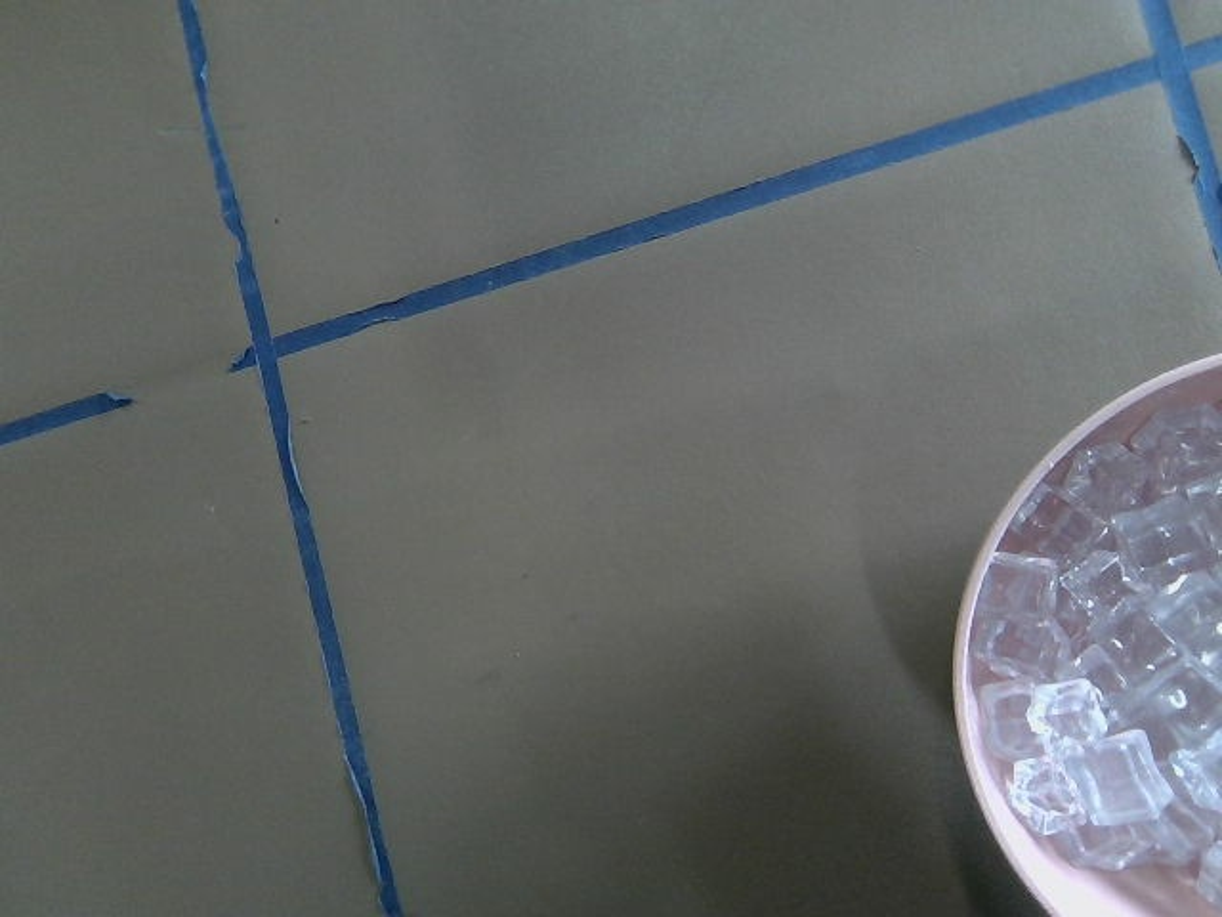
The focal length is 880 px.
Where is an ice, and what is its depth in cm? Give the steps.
Position in the image: (1114, 772)
Endpoints: (1098, 739), (1137, 820)
Span in the image = sqrt((1137 - 1098)**2 + (820 - 739)**2) = 90 px
Real span ~ 2.8 cm
Depth = focal length * real span / span in the image = 880 * 2.8 / 90 = 27.4 cm
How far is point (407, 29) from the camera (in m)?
0.406
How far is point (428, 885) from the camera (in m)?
0.399
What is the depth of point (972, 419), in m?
0.358
